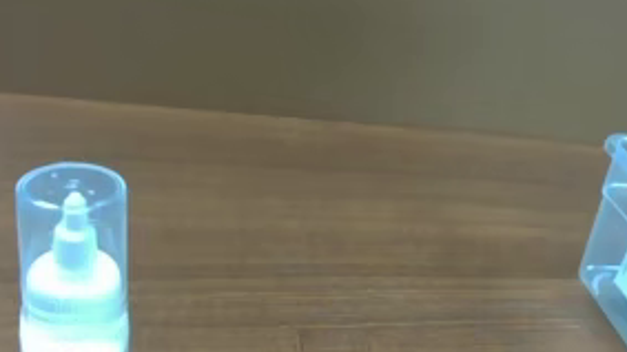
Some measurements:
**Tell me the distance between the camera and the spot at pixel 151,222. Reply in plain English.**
I'd say 46.0 centimeters.

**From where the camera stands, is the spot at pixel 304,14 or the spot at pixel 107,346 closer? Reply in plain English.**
Looks like the spot at pixel 107,346.

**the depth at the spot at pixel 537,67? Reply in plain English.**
About 63.4 centimeters from the camera.

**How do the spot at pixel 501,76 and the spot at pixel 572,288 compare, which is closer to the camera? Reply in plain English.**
Looks like the spot at pixel 572,288.

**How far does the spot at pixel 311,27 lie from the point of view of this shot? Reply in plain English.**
Around 59.6 centimeters.

